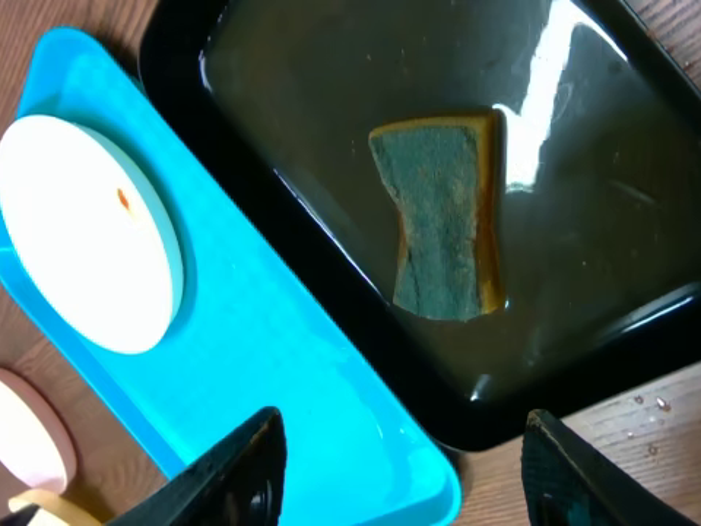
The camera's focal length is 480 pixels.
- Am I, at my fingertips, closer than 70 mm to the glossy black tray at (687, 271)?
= no
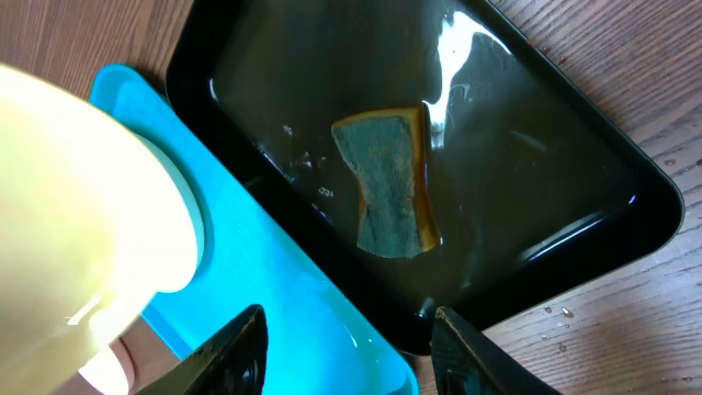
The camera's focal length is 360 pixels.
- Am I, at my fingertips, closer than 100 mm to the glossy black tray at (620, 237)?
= no
